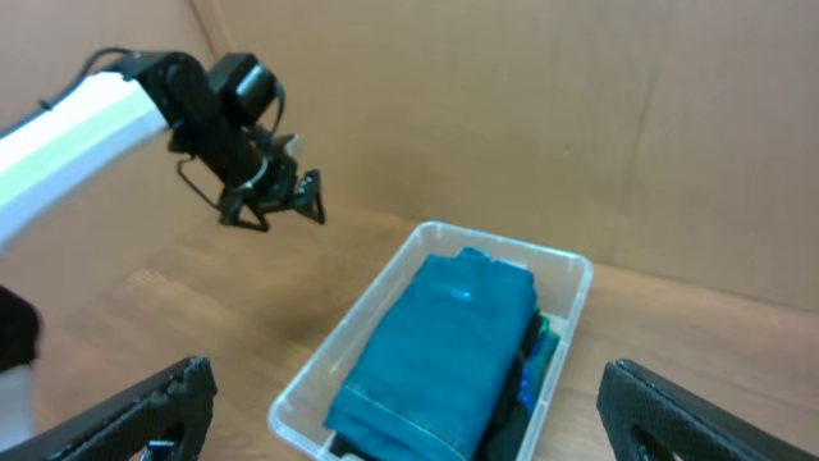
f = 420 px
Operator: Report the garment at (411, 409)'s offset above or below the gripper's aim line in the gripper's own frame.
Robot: 30.3 centimetres down.
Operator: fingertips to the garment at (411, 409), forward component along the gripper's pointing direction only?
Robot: 26.5 centimetres forward.
